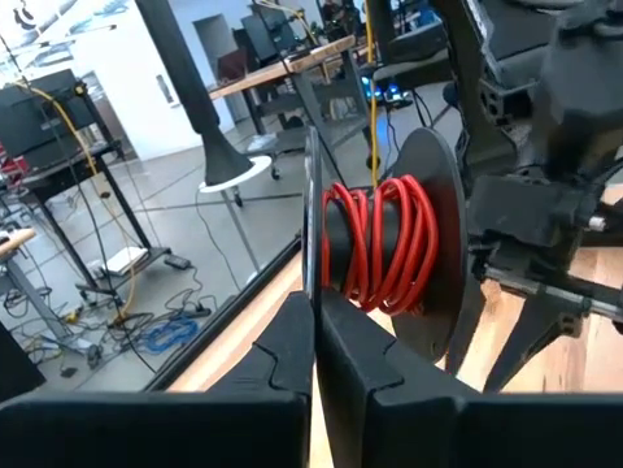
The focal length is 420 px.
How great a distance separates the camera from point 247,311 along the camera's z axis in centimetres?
74.1

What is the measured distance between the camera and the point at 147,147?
5349 millimetres

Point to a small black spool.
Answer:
(384, 247)

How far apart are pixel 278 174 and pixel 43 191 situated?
6.663 feet

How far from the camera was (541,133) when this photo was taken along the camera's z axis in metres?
0.25

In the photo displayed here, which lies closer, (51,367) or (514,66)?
(514,66)

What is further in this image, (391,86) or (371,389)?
(391,86)

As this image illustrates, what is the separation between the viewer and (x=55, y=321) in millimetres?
2371

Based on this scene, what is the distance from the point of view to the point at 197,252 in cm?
308.2

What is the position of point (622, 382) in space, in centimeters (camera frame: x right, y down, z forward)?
(28.8, 13.8, 41.2)

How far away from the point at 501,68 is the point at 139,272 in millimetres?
2771

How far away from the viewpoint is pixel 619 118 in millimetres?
210

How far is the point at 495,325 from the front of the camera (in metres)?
0.52

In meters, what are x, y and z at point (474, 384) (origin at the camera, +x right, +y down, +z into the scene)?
(0.172, 0.160, 0.461)

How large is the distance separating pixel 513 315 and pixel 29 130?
2.56 metres

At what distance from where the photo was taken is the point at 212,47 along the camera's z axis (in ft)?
15.85

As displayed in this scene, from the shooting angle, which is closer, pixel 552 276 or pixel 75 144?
pixel 552 276

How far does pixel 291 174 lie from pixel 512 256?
3594 millimetres
